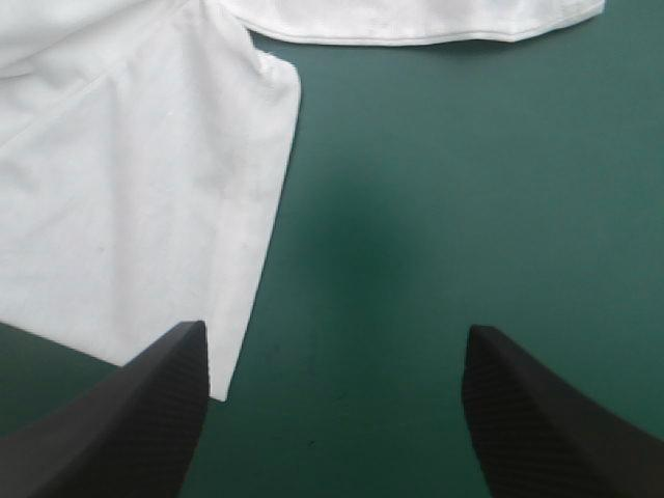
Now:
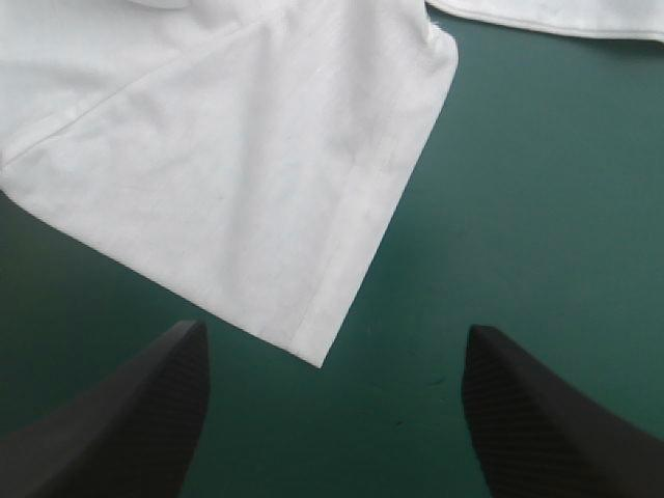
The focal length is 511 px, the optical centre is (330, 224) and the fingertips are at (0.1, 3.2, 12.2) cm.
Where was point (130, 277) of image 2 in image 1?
[31, 341]
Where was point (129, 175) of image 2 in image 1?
[10, 241]
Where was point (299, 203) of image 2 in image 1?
[177, 244]
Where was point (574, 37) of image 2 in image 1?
[407, 46]
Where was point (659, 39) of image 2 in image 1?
[479, 37]
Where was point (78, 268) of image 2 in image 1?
out of view
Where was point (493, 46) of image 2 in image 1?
[332, 66]
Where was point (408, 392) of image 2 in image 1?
[314, 411]
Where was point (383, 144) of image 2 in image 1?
[246, 175]
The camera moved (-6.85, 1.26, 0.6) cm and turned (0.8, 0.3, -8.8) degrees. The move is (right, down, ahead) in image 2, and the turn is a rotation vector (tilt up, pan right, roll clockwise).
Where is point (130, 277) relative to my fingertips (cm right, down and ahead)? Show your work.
Same point in image 1: (31, 341)
Lens distortion: small
With the camera's turn undone = (31, 341) rotated by (-0.8, -0.3, 8.8) degrees = (12, 301)
Disparity in x = 12 - 130 = -118 px
Pixels from centre = 12 - 330 = -318 px
Depth = (focal length · move right - pixels from centre · move ahead) / disparity = (511 · (-6.85) - (-318) · 0.6) / (-118) = (-3500.35 - (-190.8)) / (-118) = -3309.55 / (-118) = 28.0 cm
Right of the camera = (x - centre x) · depth / focal length = (130 - 330) · 28.0 / 511 = -11.0 cm
Down from the camera = (y - centre y) · depth / focal length = (277 - 224) · 28.0 / 511 = 2.9 cm
From the fingertips = (right, down, depth) - fingertips = (-11.0, 2.9, 28.0) - (0.1, 3.2, 12.2) = (-11.1, -0.3, 15.8) cm
Between the fingers? no
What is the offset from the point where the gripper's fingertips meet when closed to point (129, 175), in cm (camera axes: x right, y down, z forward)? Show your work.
Same point in image 1: (10, 241)
Lens distortion: small
With the camera's turn undone = (10, 241) rotated by (-0.8, -0.3, 8.8) degrees = (7, 199)
Disparity in x = 7 - 129 = -122 px
Pixels from centre = 7 - 330 = -323 px
Depth = (focal length · move right - pixels from centre · move ahead) / disparity = (511 · (-6.85) - (-323) · 0.6) / (-122) = (-3500.35 - (-193.8)) / (-122) = -3306.55 / (-122) = 27.1 cm
Right of the camera = (x - centre x) · depth / focal length = (129 - 330) · 27.1 / 511 = -10.7 cm
Down from the camera = (y - centre y) · depth / focal length = (175 - 224) · 27.1 / 511 = -2.6 cm
From the fingertips = (right, down, depth) - fingertips = (-10.7, -2.6, 27.1) - (0.1, 3.2, 12.2) = (-10.8, -5.8, 14.9) cm
Between the fingers? no
